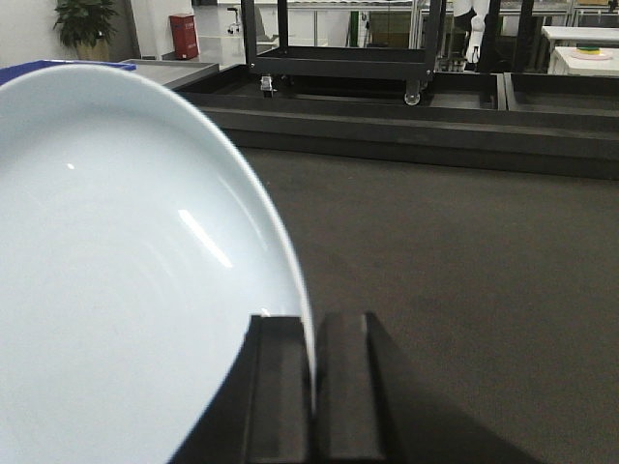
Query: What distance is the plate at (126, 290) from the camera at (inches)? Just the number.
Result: 6.5
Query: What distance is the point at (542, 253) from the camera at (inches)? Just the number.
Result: 26.0
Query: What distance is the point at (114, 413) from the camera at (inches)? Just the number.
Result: 6.4
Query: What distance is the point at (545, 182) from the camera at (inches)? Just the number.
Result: 33.0
